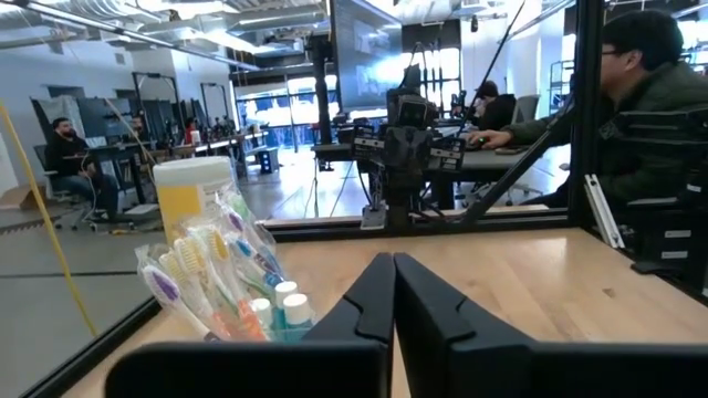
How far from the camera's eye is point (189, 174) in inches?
18.97

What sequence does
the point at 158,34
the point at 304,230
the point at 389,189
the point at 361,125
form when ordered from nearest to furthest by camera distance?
the point at 361,125
the point at 389,189
the point at 304,230
the point at 158,34

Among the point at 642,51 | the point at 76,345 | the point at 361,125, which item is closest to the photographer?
the point at 361,125

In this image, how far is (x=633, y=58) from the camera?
90.8 centimetres

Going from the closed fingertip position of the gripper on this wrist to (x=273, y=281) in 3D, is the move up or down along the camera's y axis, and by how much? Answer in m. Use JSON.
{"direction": "down", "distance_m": 0.061}

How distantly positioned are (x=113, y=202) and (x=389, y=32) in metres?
3.84

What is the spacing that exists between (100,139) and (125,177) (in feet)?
1.61

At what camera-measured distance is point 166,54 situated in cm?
476.9

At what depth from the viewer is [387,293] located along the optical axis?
0.08 meters

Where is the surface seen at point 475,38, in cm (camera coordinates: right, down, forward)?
(145.8, -202.9, 439.1)

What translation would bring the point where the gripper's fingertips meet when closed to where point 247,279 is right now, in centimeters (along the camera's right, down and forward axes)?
(-11.2, 5.2, 22.3)

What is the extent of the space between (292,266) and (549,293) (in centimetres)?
40.8

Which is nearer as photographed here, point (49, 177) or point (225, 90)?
point (49, 177)

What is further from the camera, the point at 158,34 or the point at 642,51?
the point at 158,34

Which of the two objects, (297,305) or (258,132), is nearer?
(297,305)

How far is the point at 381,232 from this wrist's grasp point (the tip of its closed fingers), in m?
0.65

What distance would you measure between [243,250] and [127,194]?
15.839 feet

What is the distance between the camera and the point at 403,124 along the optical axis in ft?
1.96

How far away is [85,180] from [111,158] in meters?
0.38

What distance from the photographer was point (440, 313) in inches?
2.68

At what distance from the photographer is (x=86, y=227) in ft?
13.61

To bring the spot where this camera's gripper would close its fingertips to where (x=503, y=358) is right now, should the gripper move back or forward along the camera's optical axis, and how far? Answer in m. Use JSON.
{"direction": "back", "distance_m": 0.068}

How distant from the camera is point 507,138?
53.42 inches

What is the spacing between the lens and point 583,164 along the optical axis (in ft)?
2.21

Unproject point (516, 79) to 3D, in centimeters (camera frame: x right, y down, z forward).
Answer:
(194.0, -150.7, 434.1)

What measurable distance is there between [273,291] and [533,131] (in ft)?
4.19

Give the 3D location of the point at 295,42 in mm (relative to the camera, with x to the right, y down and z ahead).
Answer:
(-810, -2129, 4745)
